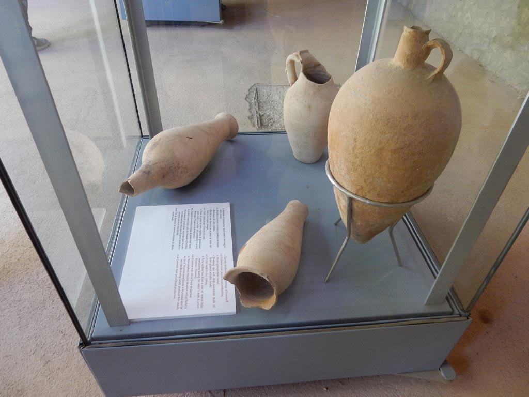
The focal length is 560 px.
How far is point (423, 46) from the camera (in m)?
0.866
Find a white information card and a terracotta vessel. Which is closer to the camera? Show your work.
White information card: at (179, 263), depth ~ 113.9 cm
Terracotta vessel: at (393, 131), depth ~ 88.5 cm
Compare the depths: 88.5 < 113.9
Closer: terracotta vessel
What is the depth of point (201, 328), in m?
1.031
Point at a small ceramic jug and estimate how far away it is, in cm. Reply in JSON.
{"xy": [307, 106], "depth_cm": 128.3}
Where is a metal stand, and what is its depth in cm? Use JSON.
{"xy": [371, 203], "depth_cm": 97.8}
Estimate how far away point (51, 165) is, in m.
0.822
